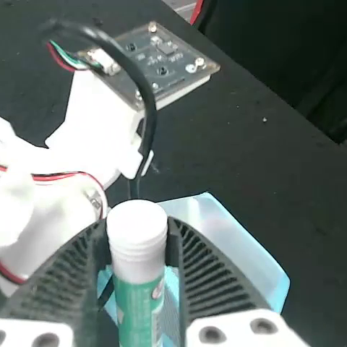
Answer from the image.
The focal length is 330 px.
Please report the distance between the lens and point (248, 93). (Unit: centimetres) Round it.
47
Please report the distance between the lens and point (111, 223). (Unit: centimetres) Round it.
12
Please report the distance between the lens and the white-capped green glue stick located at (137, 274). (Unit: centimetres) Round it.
12
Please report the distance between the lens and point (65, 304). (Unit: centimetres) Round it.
8
